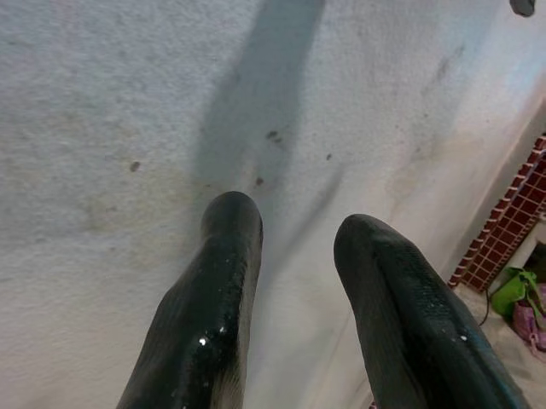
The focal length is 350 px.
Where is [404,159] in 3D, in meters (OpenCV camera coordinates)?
(0.122, -0.040, 0.325)

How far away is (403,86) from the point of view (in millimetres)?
257

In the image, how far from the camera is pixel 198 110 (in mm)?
149

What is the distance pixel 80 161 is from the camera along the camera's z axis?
12.6cm

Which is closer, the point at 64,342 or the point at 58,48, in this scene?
the point at 58,48

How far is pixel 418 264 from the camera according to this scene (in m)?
0.068

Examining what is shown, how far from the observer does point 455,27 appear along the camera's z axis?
0.268 m

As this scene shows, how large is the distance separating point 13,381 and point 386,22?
0.271 metres

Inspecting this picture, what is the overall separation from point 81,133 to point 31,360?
114 millimetres

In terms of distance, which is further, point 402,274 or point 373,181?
point 373,181

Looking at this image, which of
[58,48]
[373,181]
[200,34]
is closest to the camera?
[58,48]

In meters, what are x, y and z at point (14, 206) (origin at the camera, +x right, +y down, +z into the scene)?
(-0.091, 0.002, 0.119)

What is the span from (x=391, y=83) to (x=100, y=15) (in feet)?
0.640

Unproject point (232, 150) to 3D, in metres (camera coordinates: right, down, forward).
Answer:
(-0.022, -0.026, 0.176)

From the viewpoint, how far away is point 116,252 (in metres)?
0.160

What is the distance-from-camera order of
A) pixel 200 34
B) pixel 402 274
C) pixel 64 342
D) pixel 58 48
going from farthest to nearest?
1. pixel 64 342
2. pixel 200 34
3. pixel 58 48
4. pixel 402 274

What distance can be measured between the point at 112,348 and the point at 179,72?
0.497 ft

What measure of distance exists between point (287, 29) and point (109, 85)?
85 millimetres

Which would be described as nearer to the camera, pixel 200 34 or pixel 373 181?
pixel 200 34

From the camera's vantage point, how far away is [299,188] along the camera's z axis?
9.11 inches

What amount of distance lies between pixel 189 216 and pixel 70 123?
0.246 ft

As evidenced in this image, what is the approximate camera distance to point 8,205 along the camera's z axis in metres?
0.118

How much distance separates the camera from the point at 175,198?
0.166 meters
